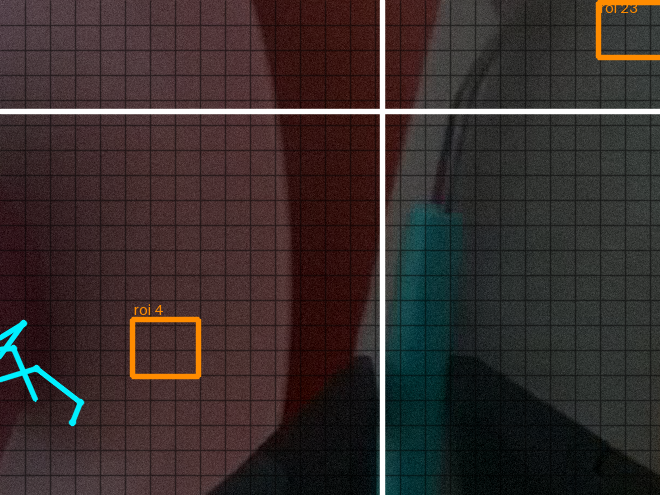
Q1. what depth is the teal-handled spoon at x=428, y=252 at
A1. Approx. 10.5 centimetres

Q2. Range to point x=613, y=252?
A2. Approx. 9.7 centimetres

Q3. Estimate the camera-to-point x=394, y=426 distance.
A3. Approx. 10.4 centimetres

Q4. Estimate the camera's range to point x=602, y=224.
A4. Approx. 9.8 centimetres

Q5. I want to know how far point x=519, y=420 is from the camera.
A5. Approx. 7.8 centimetres

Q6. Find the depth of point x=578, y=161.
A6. Approx. 10.0 centimetres

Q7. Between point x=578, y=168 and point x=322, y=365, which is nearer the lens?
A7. Point x=578, y=168

